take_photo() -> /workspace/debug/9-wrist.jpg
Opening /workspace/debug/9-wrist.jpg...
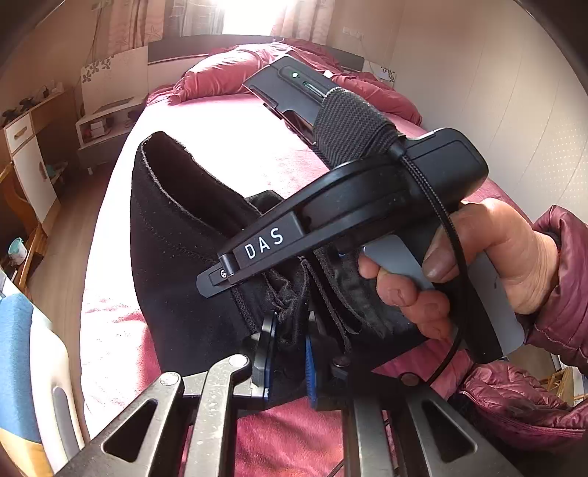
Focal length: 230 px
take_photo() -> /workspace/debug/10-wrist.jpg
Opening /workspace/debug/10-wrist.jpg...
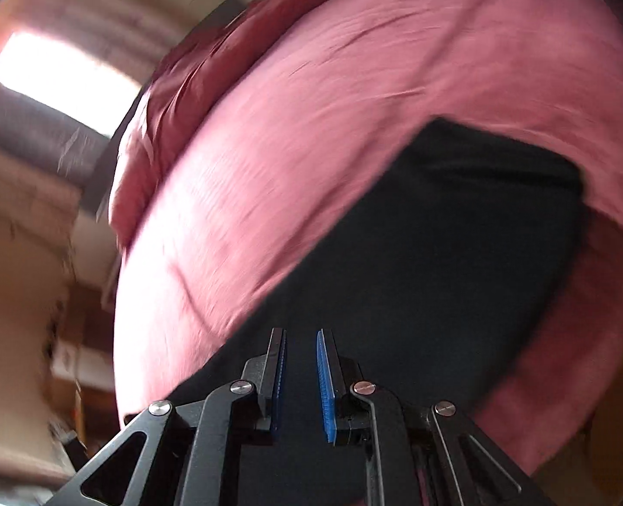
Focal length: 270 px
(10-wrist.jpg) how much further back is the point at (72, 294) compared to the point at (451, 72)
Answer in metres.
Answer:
Around 1.268 metres deeper.
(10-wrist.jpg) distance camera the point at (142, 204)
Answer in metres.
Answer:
Depth: 0.996 metres.
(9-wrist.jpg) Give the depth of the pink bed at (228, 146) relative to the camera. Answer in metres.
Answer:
The depth is 0.488 metres.
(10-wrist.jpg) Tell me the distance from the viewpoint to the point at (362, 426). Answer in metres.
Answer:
Depth: 0.057 metres.
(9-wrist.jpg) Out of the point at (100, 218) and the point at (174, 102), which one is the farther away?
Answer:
The point at (174, 102) is more distant.
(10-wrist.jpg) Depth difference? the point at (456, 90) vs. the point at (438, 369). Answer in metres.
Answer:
Roughly 0.104 metres.
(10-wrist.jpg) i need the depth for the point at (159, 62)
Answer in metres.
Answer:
Roughly 1.207 metres from the viewpoint.
